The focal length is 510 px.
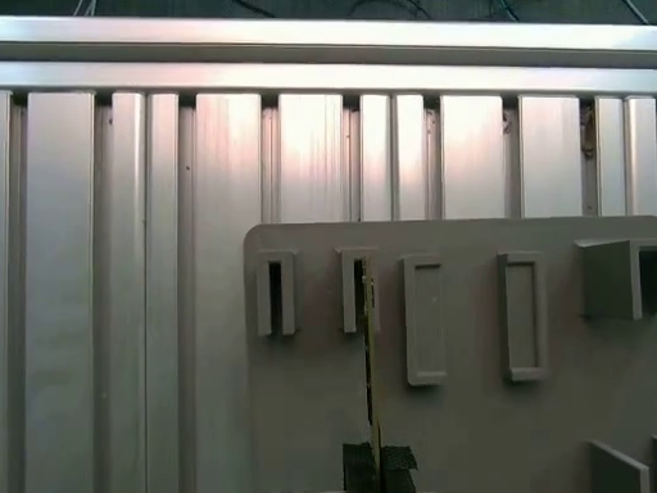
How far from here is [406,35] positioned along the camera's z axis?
25.4 cm

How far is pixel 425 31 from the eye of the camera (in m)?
0.25

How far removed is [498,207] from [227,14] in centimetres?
104.1

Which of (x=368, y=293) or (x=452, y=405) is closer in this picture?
(x=368, y=293)

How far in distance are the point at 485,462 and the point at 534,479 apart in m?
0.03

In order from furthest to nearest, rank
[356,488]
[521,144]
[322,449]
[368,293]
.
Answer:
[521,144]
[322,449]
[368,293]
[356,488]

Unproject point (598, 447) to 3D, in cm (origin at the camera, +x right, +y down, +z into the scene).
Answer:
(12.5, 9.3, 22.6)

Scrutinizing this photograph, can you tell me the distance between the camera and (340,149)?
25.1 centimetres

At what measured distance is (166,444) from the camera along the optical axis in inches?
9.34

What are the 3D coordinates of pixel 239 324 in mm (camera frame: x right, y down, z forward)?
(-42, 37, 242)

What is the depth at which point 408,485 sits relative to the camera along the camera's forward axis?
125mm

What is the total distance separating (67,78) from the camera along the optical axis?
0.25 metres

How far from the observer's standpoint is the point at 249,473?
23.5 centimetres

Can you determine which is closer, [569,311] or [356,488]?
[356,488]

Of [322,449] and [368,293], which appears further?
[322,449]

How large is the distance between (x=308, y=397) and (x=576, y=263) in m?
0.14

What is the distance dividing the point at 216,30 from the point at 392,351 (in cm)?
17.6

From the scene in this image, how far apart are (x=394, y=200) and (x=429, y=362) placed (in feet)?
0.26

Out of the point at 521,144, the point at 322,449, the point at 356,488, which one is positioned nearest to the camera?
the point at 356,488

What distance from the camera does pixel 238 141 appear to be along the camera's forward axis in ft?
0.82

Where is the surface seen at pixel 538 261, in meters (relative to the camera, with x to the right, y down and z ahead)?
(0.096, 0.007, 0.229)

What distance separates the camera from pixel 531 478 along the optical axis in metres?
0.23

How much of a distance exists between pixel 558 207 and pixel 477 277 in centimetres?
5.7
